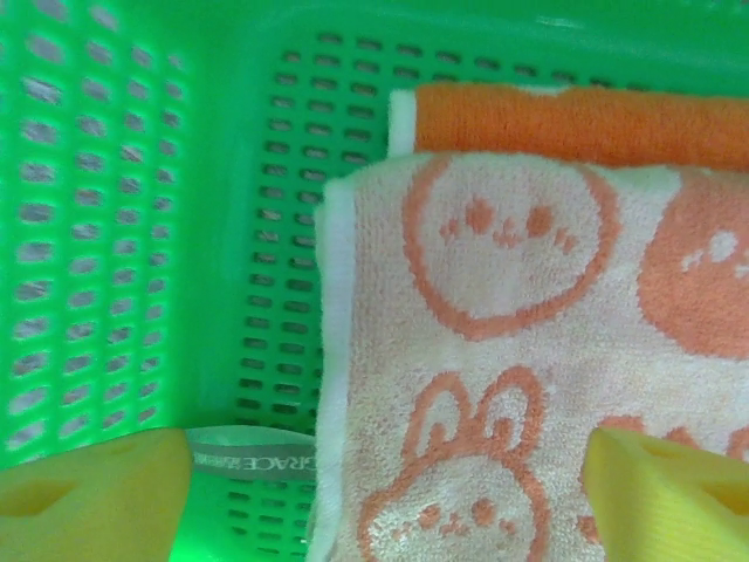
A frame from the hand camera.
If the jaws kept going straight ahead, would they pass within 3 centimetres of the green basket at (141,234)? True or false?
False.
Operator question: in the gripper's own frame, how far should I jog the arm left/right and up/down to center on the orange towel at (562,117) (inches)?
Right 1.8 inches, then up 2.3 inches.
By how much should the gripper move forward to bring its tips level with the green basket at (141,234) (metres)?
0.035 metres.
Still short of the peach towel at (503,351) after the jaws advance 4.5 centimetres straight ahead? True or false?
False.
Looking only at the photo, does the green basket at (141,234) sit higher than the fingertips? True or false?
True.
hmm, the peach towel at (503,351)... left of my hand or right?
Right.
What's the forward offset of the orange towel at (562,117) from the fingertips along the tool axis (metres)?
0.056 metres.
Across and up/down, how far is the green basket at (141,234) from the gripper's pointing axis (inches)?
Left 2.3 inches, then up 1.4 inches.
